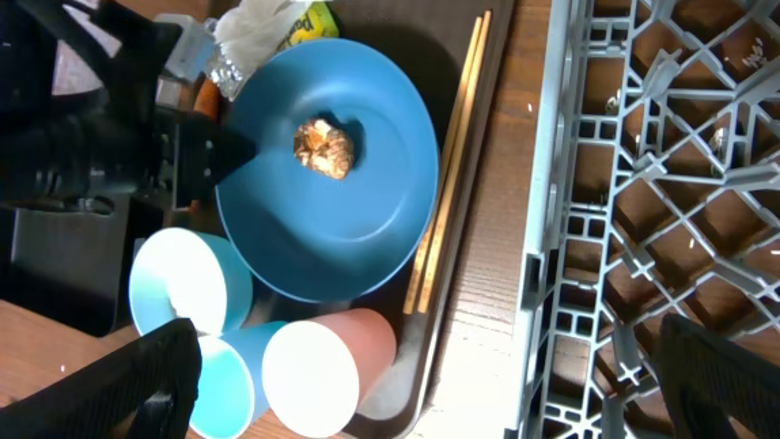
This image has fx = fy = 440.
Prompt: is a 0.02 m opening between the fingers wide enough for the brown food scrap? (yes/no)
Response: No.

Prompt: The location of the white tissue located at column 254, row 25: how do I move the brown food scrap located at column 321, row 142 there, using the camera's left/right, up/down and forward/back?
Response: Left by 0.066 m, up by 0.107 m, forward by 0.027 m.

